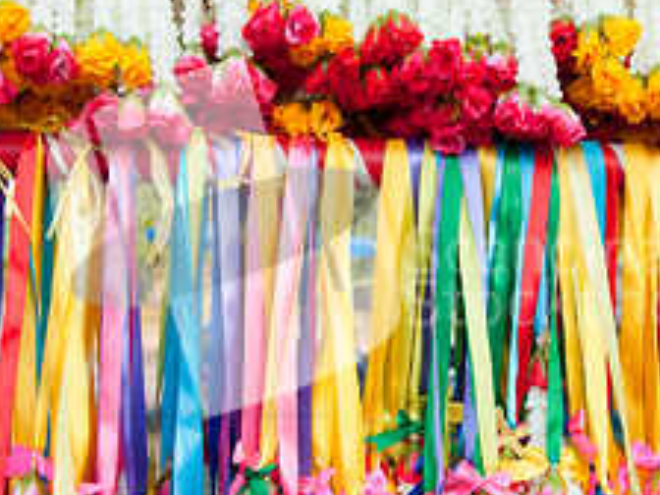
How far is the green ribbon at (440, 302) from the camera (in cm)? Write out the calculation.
Edges: (453, 154), (434, 490)
Real size ≈ 31.3 cm
Size in pixels = √((453 − 434)² + (490 − 154)²) = 337 px
Focal length ≈ 920 px
Distance from the camera = focal length × real size / size in pixels = 920 × 31.3 / 337 = 85.4 cm
